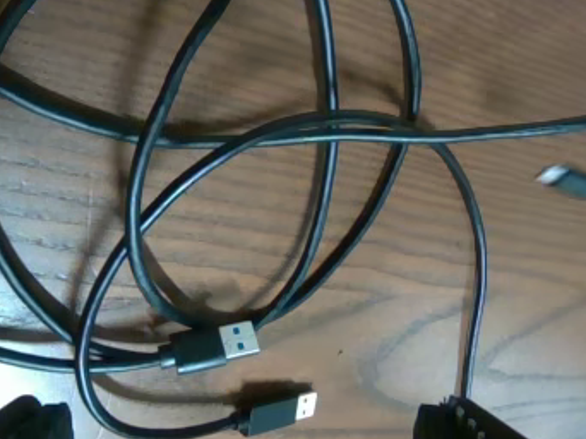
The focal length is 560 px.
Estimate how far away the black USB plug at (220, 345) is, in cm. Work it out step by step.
Real size ≈ 3.4 cm
Edges: (162, 357), (256, 338)
Apparent size = sqrt((256 - 162)^2 + (357 - 338)^2) = 96 px
Distance from the camera = focal length * real size / apparent size = 560 * 3.4 / 96 = 19.8 cm
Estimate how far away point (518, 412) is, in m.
0.364
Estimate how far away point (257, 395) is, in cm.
23.8
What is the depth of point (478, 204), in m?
0.268
